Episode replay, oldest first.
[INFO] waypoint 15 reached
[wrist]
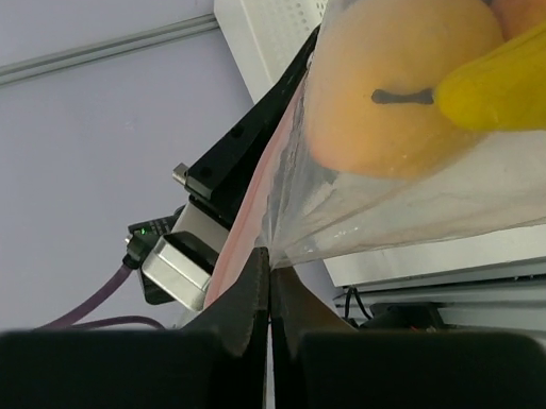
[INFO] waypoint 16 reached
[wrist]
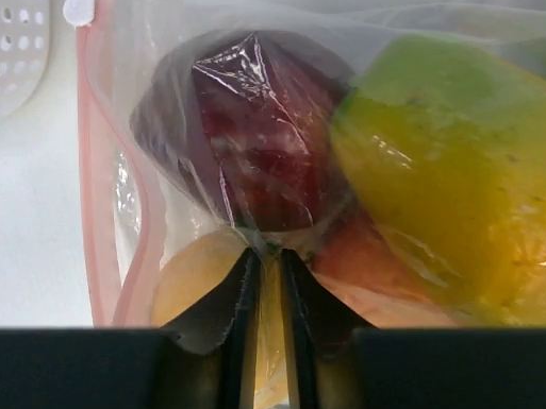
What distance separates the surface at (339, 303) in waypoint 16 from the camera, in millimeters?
95 mm
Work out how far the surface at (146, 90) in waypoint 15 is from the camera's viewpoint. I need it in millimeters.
949 mm
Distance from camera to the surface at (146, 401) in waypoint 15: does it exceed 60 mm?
no
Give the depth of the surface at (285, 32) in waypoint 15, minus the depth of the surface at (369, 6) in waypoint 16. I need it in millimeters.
378 mm
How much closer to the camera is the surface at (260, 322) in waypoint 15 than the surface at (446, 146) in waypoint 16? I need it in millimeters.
39 mm
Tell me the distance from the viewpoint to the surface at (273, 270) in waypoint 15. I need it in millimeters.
121 mm
